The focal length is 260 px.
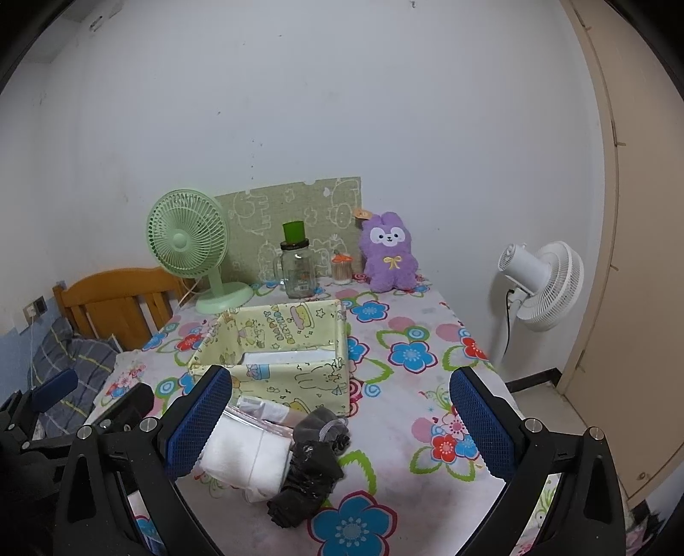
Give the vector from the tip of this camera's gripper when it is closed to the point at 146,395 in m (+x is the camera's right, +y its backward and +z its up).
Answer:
(-0.117, 0.012, -0.025)

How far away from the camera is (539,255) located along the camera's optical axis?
2.117 feet

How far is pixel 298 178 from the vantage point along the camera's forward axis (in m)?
0.68

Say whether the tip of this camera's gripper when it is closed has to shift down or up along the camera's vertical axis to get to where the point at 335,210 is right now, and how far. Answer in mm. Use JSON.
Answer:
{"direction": "up", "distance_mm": 268}

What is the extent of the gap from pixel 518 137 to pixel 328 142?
63.1 centimetres

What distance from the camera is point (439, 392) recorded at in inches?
13.16

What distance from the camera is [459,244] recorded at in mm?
760

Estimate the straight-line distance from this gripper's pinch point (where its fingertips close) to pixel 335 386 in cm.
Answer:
17.5

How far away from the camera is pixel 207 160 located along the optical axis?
0.63 m

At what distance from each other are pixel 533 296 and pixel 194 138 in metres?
1.11

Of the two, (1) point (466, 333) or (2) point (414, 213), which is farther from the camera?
(2) point (414, 213)

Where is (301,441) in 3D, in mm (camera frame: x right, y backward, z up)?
(-43, -256, -163)

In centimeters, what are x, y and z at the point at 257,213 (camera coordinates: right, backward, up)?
(-23.7, -71.2, 23.1)

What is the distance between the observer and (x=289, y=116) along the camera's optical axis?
1.963ft

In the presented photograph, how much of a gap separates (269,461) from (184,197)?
52.8 centimetres

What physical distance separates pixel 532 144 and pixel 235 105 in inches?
37.61

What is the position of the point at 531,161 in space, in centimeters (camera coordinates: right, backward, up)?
(65.3, -63.7, 45.1)

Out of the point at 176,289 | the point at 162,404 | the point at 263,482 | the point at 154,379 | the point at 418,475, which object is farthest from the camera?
the point at 176,289

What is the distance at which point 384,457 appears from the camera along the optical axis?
25.4 centimetres

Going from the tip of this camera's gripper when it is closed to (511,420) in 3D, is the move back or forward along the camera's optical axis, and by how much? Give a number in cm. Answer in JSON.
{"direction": "back", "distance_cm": 6.3}

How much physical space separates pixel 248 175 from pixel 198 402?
0.72m

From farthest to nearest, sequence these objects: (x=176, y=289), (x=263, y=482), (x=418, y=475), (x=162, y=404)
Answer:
(x=176, y=289)
(x=162, y=404)
(x=418, y=475)
(x=263, y=482)

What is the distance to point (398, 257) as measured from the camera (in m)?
0.64

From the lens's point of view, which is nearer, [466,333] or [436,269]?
[466,333]

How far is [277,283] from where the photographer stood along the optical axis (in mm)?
770

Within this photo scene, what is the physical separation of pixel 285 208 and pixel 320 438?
62.0 cm

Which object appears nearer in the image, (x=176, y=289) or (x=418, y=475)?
(x=418, y=475)
